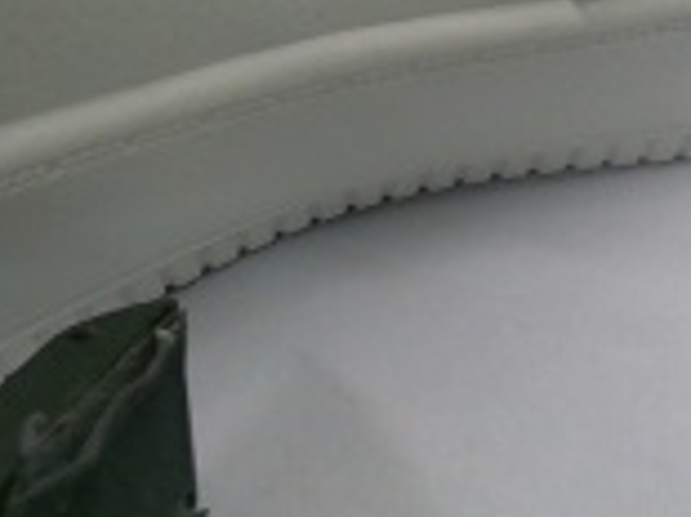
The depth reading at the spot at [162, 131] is 10.1 centimeters.
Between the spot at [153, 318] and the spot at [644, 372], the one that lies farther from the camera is the spot at [644, 372].
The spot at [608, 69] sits 11.1 centimeters from the camera.
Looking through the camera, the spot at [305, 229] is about 12.8 centimeters away.
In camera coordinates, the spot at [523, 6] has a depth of 10.3 centimeters.
